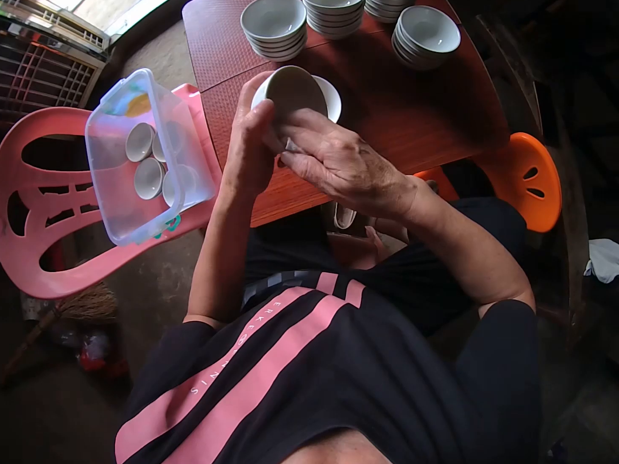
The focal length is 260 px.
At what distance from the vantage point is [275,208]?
46.2 cm

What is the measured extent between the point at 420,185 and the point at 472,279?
12.7 cm

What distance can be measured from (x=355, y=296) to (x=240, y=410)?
0.24 m

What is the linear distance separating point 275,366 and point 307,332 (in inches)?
2.29

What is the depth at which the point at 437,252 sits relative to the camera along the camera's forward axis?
0.26m

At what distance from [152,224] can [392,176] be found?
41.3 centimetres

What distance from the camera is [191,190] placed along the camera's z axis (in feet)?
1.67

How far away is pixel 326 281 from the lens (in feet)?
1.37

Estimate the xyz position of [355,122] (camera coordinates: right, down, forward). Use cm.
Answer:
(7.8, -18.9, 41.8)

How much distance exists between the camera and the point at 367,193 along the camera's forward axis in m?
0.21

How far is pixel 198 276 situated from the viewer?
0.32 meters

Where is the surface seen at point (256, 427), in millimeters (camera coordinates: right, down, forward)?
(-41, 148, 154)

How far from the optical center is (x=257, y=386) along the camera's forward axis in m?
0.19

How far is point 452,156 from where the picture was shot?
42.9cm

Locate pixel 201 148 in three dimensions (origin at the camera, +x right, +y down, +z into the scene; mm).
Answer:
(-250, -193, 544)

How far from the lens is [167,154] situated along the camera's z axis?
39.0cm

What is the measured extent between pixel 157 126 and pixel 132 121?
0.843ft
